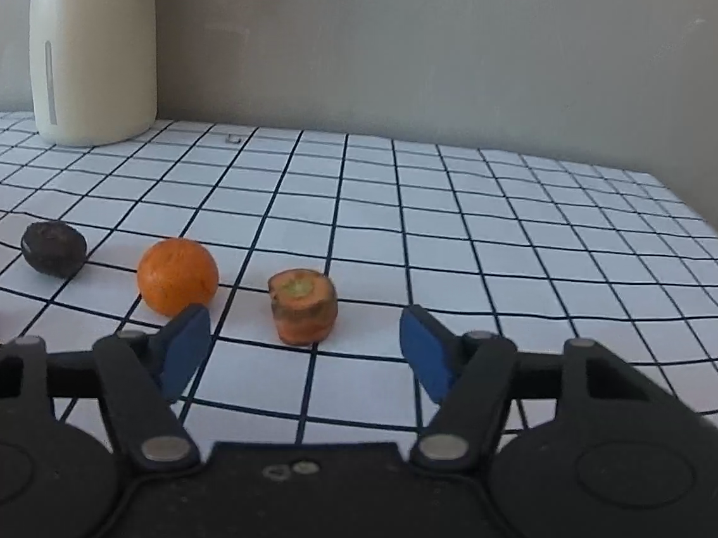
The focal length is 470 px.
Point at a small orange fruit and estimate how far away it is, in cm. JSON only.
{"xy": [178, 273], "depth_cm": 21.0}
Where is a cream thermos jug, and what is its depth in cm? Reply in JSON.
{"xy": [94, 4], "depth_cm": 36.4}
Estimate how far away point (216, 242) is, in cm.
28.8
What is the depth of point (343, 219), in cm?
32.4
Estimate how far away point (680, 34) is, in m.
0.397
